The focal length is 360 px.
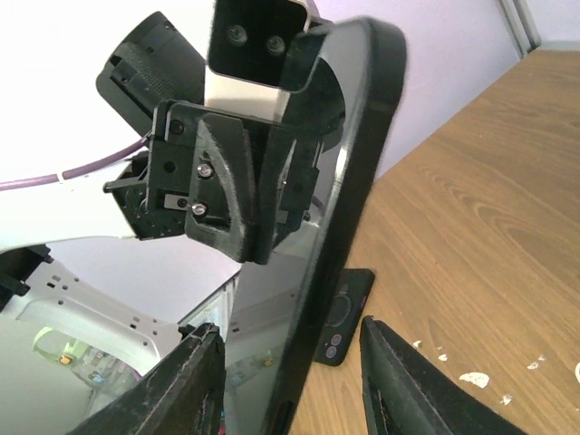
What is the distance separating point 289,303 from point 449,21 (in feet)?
2.397

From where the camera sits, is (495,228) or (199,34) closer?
(495,228)

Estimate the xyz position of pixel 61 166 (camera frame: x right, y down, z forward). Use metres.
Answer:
(-0.423, -0.097, 0.645)

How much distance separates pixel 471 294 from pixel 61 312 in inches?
18.54

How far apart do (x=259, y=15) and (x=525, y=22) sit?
71.2 cm

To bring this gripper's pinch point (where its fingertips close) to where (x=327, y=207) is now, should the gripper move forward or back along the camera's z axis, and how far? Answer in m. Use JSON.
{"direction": "back", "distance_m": 0.025}

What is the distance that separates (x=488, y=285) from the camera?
0.399 m

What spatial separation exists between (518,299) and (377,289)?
18.3cm

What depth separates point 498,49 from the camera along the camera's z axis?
67.7 centimetres

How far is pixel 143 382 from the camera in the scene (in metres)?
0.062

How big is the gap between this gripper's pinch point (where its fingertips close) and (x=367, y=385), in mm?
22

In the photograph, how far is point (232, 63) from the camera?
169 millimetres

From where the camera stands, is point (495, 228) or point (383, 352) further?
point (495, 228)

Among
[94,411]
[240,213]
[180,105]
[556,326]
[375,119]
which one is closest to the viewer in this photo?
[375,119]

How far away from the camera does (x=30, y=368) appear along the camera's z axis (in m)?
0.870

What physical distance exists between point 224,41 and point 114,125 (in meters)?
0.552

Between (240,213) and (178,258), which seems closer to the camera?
(240,213)

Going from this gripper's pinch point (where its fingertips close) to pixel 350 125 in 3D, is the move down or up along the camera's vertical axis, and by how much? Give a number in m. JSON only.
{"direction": "up", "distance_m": 0.050}

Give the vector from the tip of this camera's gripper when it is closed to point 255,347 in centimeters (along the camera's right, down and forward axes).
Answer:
(-1.2, 0.8, 1.6)

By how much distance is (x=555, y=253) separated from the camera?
37.2 cm

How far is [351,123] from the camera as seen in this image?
0.066m

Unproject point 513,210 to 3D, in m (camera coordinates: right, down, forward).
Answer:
(0.278, -0.010, 0.441)

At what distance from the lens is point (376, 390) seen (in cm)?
8.4

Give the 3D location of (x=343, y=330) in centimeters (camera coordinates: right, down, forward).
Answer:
(7.1, 15.3, 48.6)

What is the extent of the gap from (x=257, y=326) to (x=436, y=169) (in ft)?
1.828

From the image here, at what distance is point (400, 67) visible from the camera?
0.204 ft

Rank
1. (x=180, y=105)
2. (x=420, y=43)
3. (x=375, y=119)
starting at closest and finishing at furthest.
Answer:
(x=375, y=119), (x=180, y=105), (x=420, y=43)
